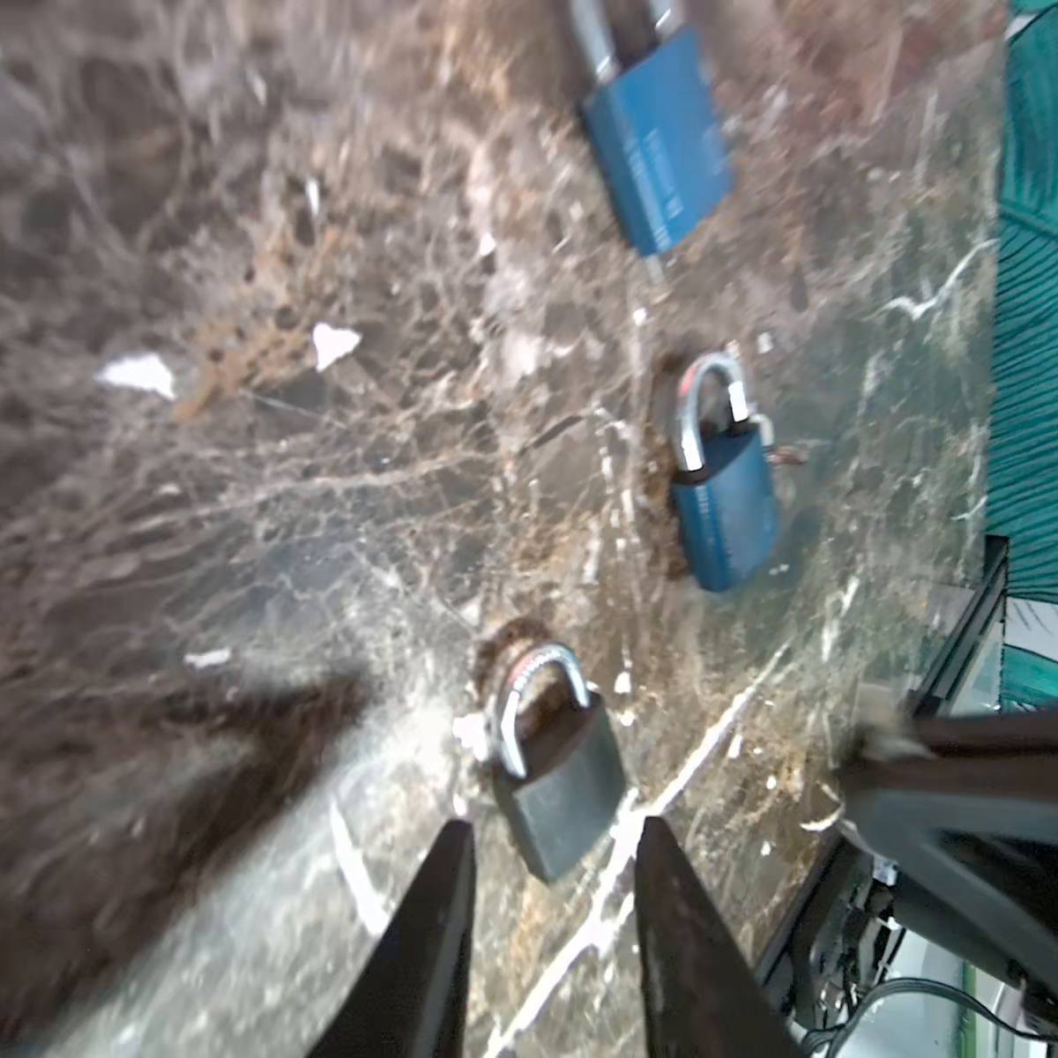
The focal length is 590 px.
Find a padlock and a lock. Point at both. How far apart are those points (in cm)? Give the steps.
Padlock: pixel (561, 780), depth ≈ 13.3 cm
Lock: pixel (649, 115), depth ≈ 12.8 cm
Offset in the image plane ≈ 13.7 cm
Depth offset = 13.3 − 12.8 = 0.5 cm
Distance = √(offset in the image plane² + depth offset²) = √(13.7² + 0.5²) = 13.7 cm
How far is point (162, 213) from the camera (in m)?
0.08
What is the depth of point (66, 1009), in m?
0.08
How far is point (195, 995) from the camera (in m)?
0.10
